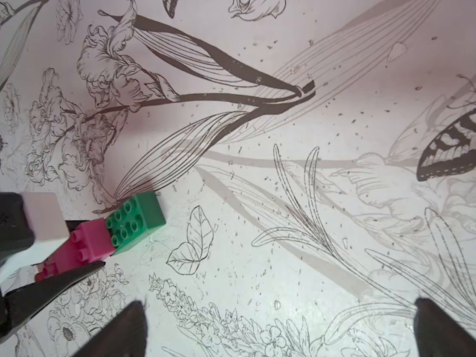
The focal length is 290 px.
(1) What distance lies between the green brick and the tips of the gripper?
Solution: approx. 0.195 meters
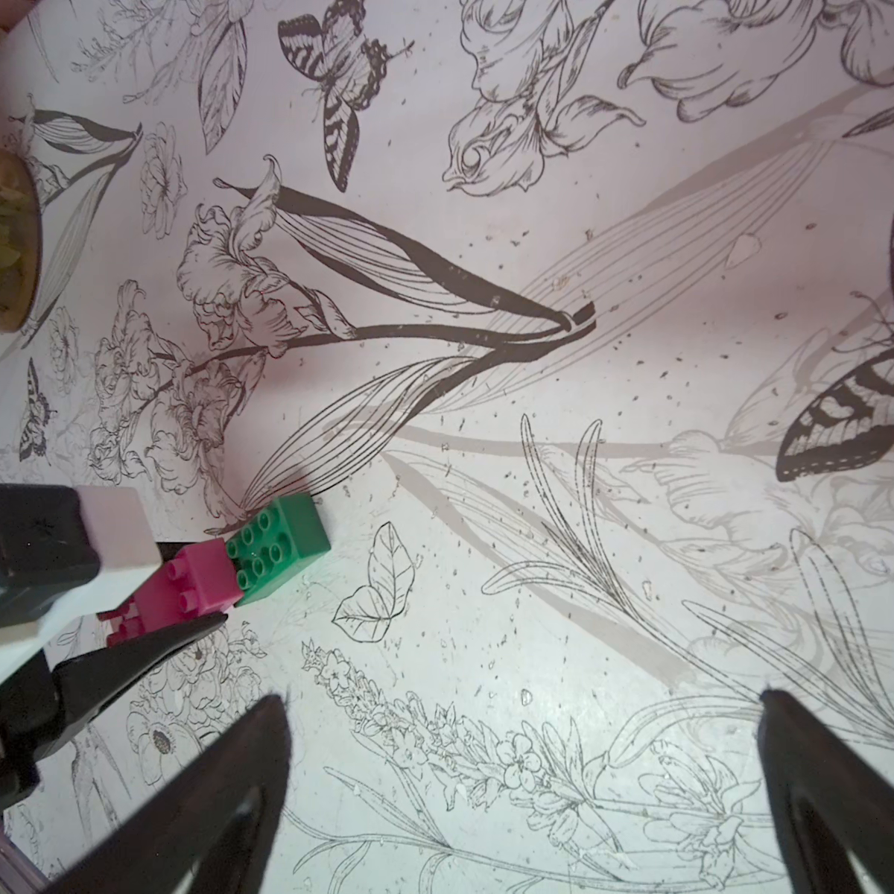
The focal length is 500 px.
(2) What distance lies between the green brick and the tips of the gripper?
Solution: approx. 0.191 meters
